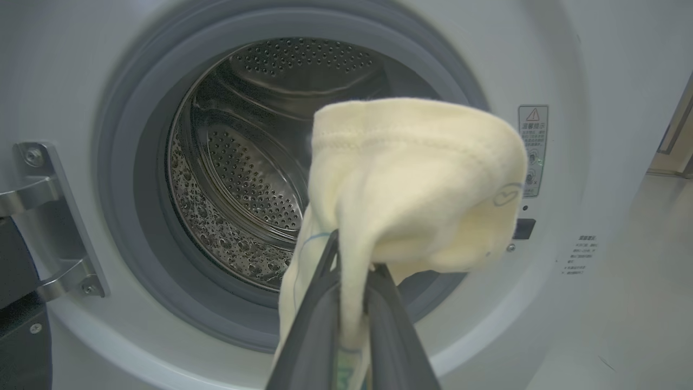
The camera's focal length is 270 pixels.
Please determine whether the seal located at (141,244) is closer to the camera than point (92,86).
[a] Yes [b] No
b
